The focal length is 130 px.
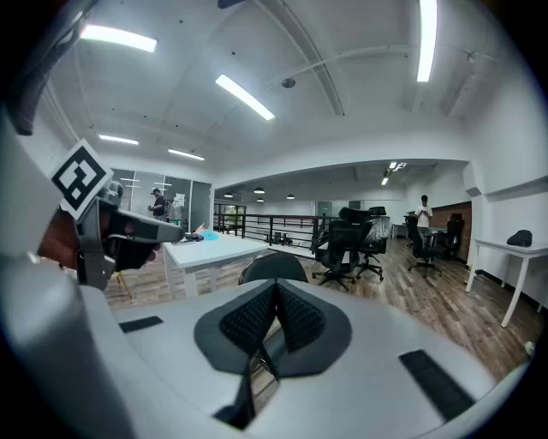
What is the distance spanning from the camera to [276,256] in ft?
2.07

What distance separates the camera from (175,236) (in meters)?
0.16

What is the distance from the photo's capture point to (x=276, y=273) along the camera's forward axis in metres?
0.58

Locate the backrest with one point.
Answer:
(272,267)
